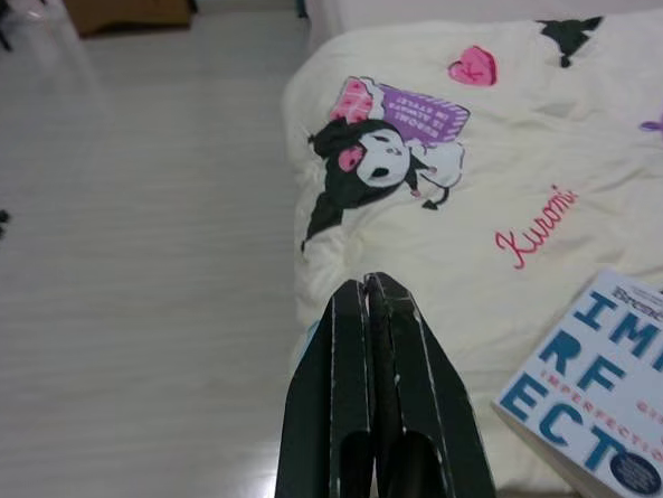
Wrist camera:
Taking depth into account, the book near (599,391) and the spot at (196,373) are 26.7 inches apart.
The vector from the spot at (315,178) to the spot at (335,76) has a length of 6.7 inches.
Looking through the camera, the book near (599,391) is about 15.2 inches away.
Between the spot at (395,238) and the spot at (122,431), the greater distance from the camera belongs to the spot at (122,431).
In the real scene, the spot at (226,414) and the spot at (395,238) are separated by 20.1 inches, point to point.
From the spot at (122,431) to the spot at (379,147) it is 25.9 inches.
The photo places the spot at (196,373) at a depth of 33.7 inches.
